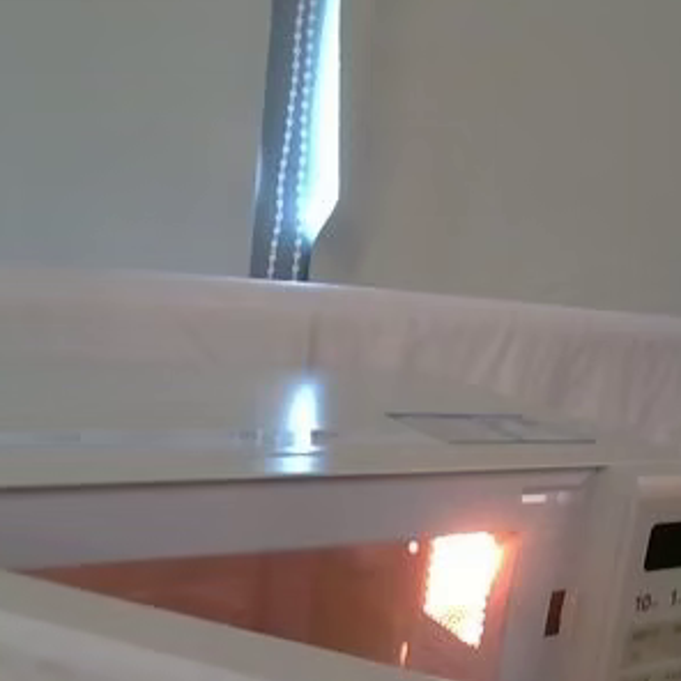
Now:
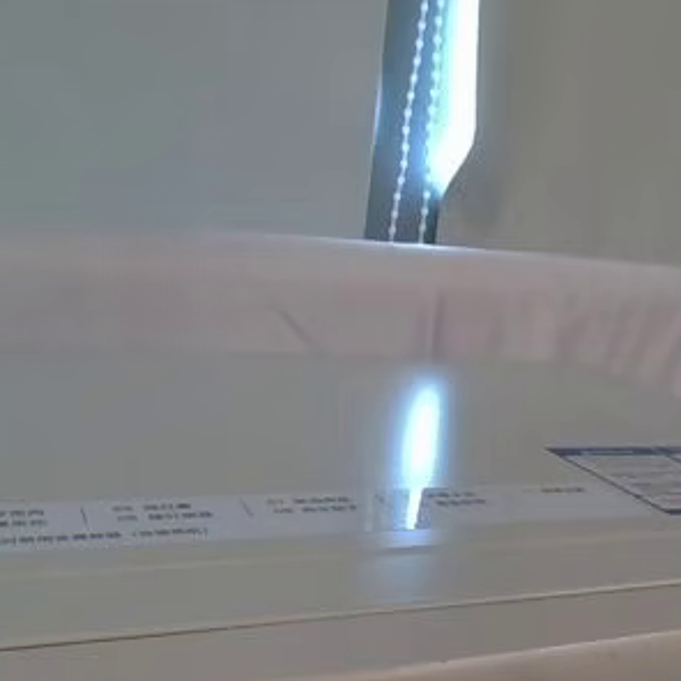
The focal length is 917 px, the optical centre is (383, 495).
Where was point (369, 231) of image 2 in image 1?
[253, 271]
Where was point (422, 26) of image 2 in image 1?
[291, 109]
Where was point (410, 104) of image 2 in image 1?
[283, 170]
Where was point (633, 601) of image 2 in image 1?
[423, 478]
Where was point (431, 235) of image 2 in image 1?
[304, 274]
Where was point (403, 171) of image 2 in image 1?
[279, 223]
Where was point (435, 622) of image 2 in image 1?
[314, 483]
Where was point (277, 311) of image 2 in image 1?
[189, 334]
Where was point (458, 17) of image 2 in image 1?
[322, 103]
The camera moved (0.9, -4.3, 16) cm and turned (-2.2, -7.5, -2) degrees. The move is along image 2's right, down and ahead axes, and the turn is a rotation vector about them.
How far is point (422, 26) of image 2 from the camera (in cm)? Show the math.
Same point in image 1: (291, 109)
Lens distortion: small
With the camera's turn undone = (291, 109) rotated by (2.2, 7.5, 2) degrees = (425, 67)
Disparity in y = 67 - 26 = 41 px
Pixels from centre = 67 - 495 = -428 px
Depth = (focal length × move down - pixels from centre × move ahead) / disparity = (917 × (-4.3) - (-428) × 16) / 41 = (-3943.1 - (-6848)) / 41 = 2904.9 / 41 = 70.9 cm
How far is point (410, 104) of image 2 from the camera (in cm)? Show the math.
Same point in image 1: (283, 170)
Lens distortion: small
With the camera's turn undone = (283, 170) rotated by (2.2, 7.5, 2) degrees = (415, 130)
Disparity in y = 130 - 104 = 26 px
Pixels from centre = 130 - 495 = -365 px
Depth = (focal length × move down - pixels from centre × move ahead) / disparity = (917 × (-4.3) - (-365) × 16) / 26 = (-3943.1 - (-5840)) / 26 = 1896.9 / 26 = 73.0 cm
